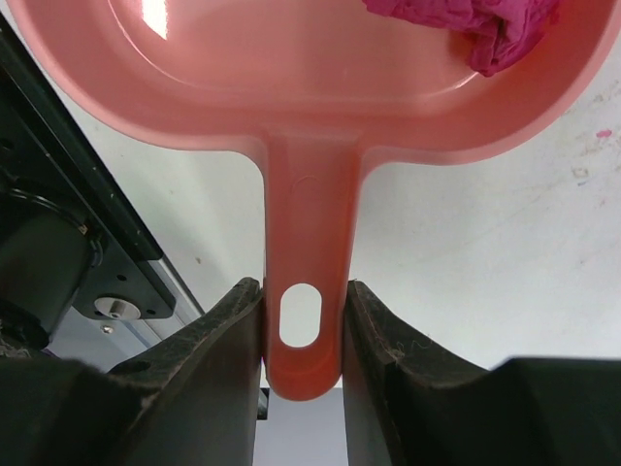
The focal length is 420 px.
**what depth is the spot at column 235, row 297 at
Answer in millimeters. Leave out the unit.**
114

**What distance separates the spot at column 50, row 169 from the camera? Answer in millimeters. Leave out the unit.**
194

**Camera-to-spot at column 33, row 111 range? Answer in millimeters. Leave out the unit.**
174

